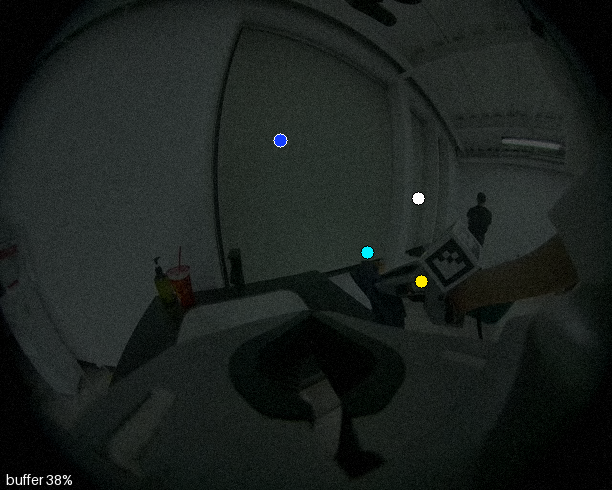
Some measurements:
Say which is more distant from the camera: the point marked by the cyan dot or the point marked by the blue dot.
My answer is the point marked by the cyan dot.
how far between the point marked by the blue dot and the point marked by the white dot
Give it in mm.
Just about 1914 millimetres.
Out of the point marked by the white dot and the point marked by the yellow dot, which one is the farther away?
That would be the point marked by the white dot.
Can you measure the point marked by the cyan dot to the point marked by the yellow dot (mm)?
Estimated: 1195 millimetres.
